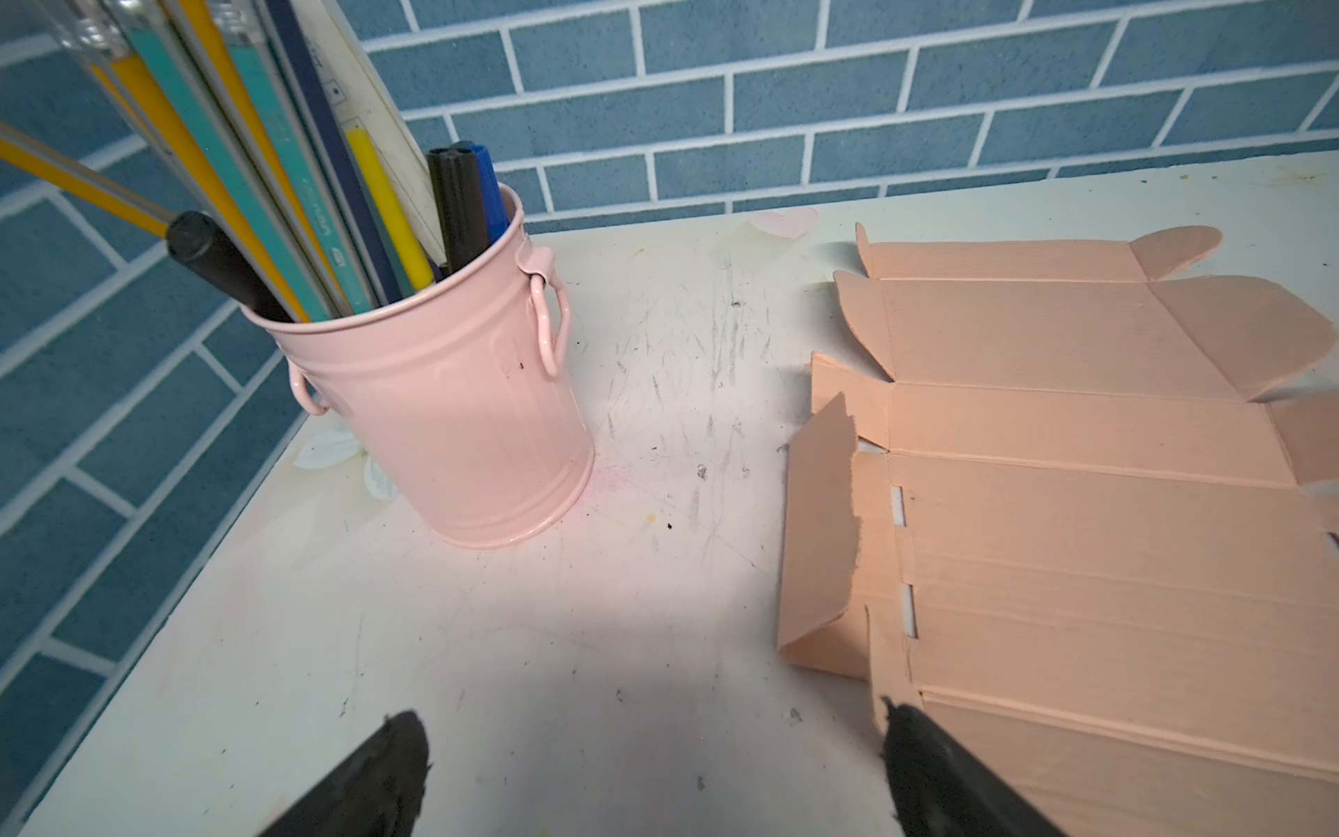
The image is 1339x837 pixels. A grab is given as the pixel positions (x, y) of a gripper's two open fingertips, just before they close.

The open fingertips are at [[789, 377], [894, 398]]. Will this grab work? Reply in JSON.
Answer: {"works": false, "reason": "slips"}

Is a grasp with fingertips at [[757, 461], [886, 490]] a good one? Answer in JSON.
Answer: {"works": true}

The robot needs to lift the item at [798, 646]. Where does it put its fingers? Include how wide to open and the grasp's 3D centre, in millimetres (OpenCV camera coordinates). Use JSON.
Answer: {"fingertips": [[768, 471], [870, 488]], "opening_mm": 43, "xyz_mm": [74, 10, 207]}

